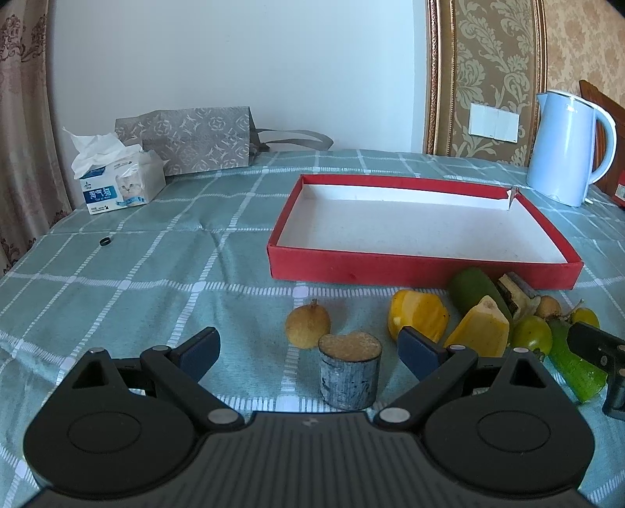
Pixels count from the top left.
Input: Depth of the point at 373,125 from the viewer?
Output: Around 748 mm.
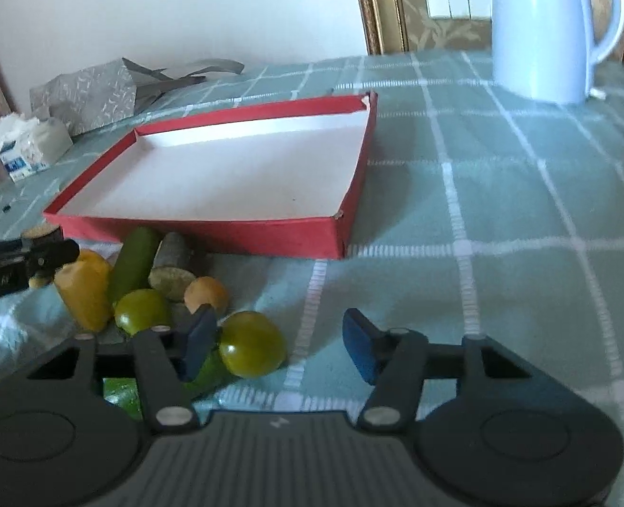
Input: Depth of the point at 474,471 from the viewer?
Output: Around 43 mm.
